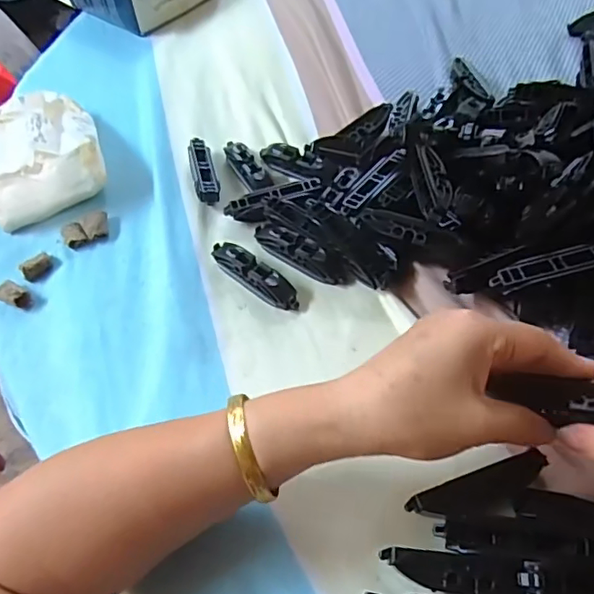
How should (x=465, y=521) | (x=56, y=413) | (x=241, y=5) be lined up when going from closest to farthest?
(x=465, y=521), (x=56, y=413), (x=241, y=5)

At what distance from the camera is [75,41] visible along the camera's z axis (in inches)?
26.35

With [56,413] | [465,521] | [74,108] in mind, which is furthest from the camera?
[74,108]

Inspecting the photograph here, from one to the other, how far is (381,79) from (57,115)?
1.041ft

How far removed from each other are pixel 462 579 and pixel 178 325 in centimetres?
23.8

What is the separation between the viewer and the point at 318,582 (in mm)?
284

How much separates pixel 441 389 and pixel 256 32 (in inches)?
20.69

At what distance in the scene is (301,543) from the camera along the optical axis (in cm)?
29.4

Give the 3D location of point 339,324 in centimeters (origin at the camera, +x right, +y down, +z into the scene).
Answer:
(3.0, 1.9, 38.5)

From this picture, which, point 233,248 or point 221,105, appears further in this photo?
point 221,105

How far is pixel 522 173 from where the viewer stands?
1.218 ft

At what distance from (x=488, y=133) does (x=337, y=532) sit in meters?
0.300

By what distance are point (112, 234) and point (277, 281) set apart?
0.160m

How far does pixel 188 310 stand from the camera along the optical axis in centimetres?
40.1

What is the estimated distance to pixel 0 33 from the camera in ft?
6.725

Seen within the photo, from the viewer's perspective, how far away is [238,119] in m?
0.541

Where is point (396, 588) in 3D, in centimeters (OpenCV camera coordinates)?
(5.2, 15.2, 28.2)

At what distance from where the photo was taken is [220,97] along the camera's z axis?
0.563 m

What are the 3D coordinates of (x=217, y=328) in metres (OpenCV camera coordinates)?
(-0.056, 0.022, 0.389)

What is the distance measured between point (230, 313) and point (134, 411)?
0.095 meters

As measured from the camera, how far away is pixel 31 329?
0.414 m

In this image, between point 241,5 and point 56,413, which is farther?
point 241,5

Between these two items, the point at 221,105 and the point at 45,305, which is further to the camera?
the point at 221,105
